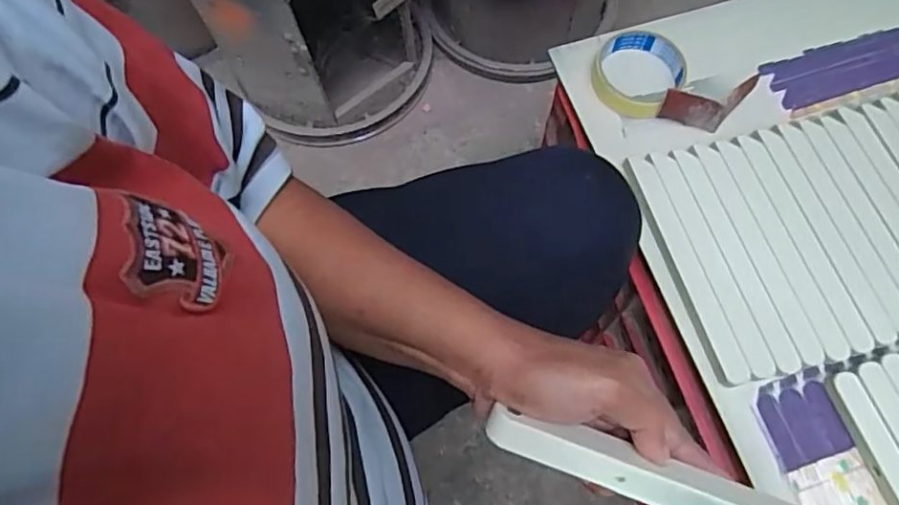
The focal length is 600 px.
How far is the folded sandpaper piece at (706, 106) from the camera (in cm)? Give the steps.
Edge pixels: (659, 108), (754, 90)
Physical size ≈ 8.5 cm
Size in the image = sqrt((754 - 659)^2 + (108 - 90)^2) = 97 px
Depth = focal length * physical size / size in the image = 600 * 8.5 / 97 = 52.6 cm
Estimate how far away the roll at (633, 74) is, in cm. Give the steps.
Edge pixels: (590, 74), (686, 74)
Physical size ≈ 9.0 cm
Size in the image = 686 - 590 = 96 px
Depth = focal length * physical size / size in the image = 600 * 9.0 / 96 = 56.2 cm
